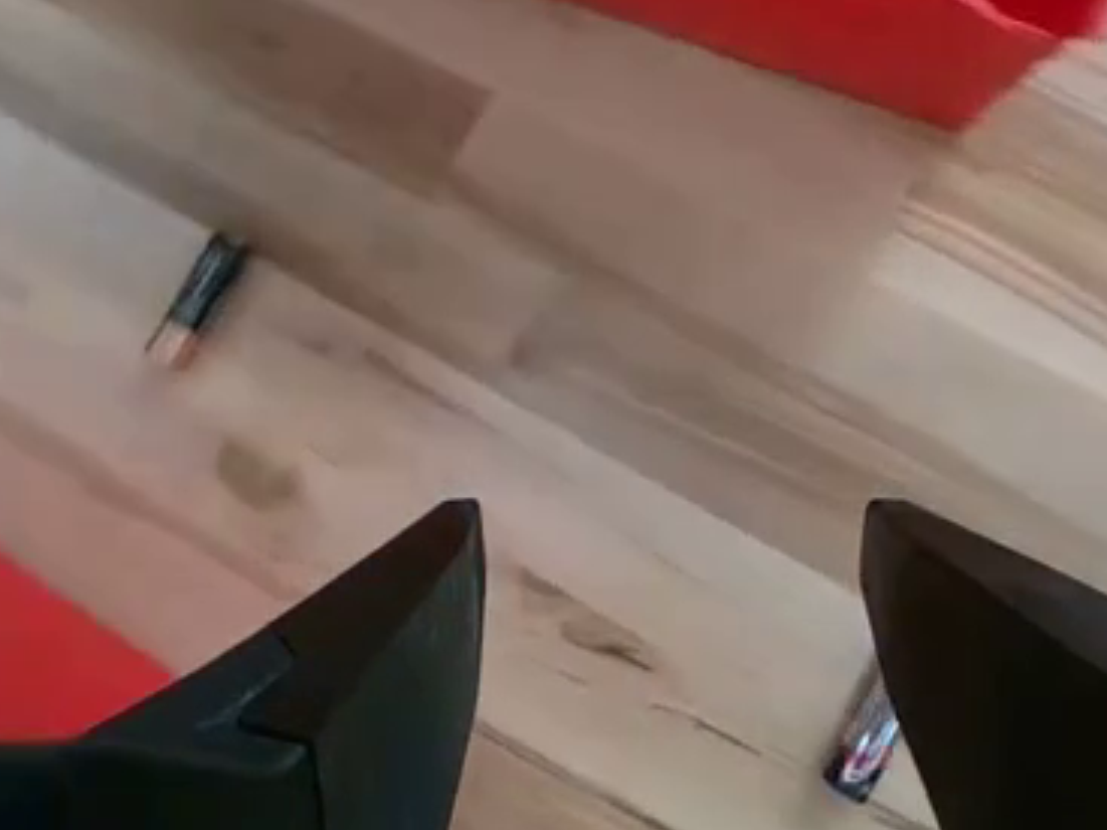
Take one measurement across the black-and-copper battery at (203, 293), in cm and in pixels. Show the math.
True span ≈ 5.1 cm
Opposite edges: (162, 364), (235, 239)
Apparent span = √((235 − 162)² + (364 − 239)²) = 145 px
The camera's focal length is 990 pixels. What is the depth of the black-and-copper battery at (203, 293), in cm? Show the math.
Distance from the camera = focal length × true span ÷ apparent span = 990 × 5.1 ÷ 145 = 34.8 cm
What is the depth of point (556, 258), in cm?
32.2
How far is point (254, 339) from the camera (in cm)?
33.5
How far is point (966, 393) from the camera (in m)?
0.298
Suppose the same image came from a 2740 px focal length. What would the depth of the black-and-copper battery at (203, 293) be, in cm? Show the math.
Distance from the camera = focal length × true span ÷ apparent span = 2740 × 5.1 ÷ 145 = 96.4 cm
